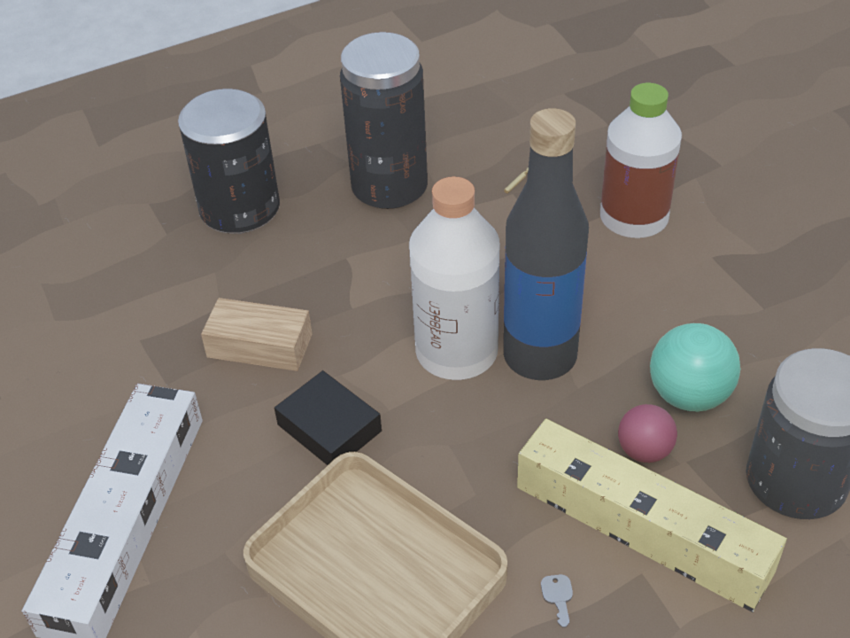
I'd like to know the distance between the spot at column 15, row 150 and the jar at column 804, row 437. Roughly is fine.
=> 792 millimetres
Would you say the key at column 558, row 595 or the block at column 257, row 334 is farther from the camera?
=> the block
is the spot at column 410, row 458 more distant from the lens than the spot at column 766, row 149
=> no
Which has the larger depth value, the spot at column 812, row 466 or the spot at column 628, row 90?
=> the spot at column 628, row 90
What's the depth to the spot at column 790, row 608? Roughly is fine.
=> 798 millimetres
